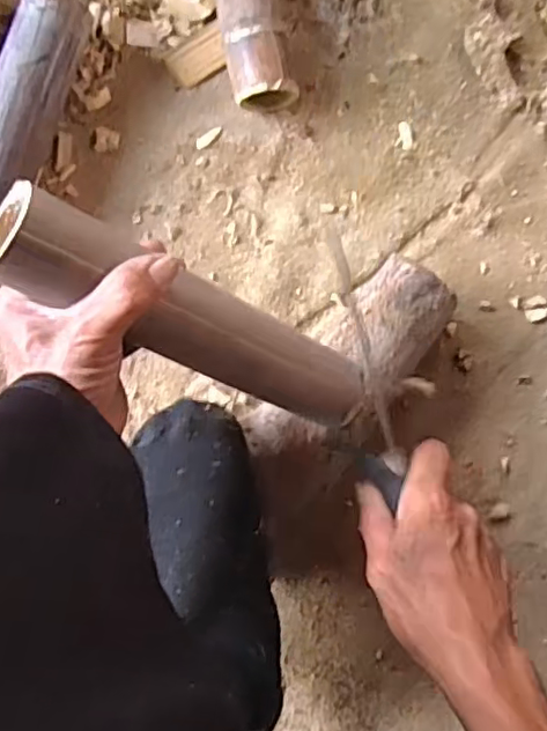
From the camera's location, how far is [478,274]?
23.76 inches

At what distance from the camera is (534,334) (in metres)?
0.597

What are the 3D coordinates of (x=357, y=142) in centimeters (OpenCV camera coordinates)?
(7.7, -20.3, 60.6)

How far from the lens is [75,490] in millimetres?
301

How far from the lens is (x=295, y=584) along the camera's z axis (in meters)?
0.578

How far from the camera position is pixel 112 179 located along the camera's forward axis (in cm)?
60.1

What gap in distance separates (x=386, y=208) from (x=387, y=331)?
0.131 m

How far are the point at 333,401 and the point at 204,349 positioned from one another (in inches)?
4.02

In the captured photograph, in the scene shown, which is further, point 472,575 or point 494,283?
point 494,283

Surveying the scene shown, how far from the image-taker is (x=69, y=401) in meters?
0.335

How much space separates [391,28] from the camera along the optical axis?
2.019ft

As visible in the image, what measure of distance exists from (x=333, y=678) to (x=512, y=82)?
1.774 feet

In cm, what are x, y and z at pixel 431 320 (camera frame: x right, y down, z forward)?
(12.7, -3.6, 54.4)

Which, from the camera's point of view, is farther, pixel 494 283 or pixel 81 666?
pixel 494 283

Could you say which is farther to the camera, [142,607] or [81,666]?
[142,607]

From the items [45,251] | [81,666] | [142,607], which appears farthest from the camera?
[45,251]

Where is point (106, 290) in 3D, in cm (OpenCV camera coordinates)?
(-9.0, -4.1, 37.3)

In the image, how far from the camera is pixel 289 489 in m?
0.578

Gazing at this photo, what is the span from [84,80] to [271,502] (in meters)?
0.402

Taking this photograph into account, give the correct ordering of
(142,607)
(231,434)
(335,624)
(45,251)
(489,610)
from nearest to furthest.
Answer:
(142,607)
(45,251)
(489,610)
(231,434)
(335,624)

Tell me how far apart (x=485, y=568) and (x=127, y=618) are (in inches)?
9.08

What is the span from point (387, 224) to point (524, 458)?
236mm

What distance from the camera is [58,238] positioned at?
1.207ft
